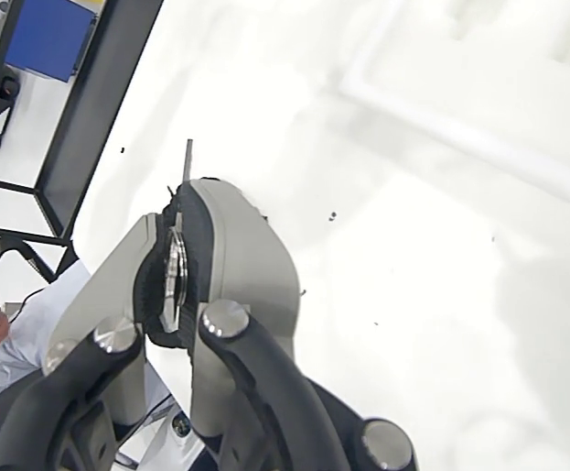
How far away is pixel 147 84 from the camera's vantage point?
672 millimetres

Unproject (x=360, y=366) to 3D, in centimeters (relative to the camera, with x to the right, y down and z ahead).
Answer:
(6.3, 11.4, 40.5)

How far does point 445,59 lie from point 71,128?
1.24m

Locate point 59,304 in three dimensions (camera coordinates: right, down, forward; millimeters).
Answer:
(-467, 148, 838)

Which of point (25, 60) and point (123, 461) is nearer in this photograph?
point (123, 461)

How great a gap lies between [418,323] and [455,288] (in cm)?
4.1

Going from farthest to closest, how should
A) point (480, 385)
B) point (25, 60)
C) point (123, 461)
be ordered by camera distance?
point (25, 60)
point (123, 461)
point (480, 385)

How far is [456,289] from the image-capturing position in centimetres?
37.0

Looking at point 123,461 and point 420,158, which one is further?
point 123,461

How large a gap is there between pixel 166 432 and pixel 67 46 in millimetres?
1984

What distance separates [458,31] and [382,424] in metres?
0.36

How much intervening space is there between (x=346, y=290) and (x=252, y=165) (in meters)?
0.19

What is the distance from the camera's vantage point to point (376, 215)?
1.369 ft

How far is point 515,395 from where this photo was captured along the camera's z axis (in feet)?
1.10

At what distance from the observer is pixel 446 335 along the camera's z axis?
0.37m

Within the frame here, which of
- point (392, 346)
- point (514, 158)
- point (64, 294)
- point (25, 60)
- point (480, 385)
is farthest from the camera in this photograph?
point (25, 60)

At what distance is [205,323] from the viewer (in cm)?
8.6

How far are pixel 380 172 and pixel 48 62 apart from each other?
219.3cm

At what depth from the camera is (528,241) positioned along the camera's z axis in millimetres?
346

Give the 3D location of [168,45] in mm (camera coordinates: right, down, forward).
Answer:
(-182, -301, 653)

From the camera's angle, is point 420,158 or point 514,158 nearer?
point 514,158

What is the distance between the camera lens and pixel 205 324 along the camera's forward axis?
8.6 cm

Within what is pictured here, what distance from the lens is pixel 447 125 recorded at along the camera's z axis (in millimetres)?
351
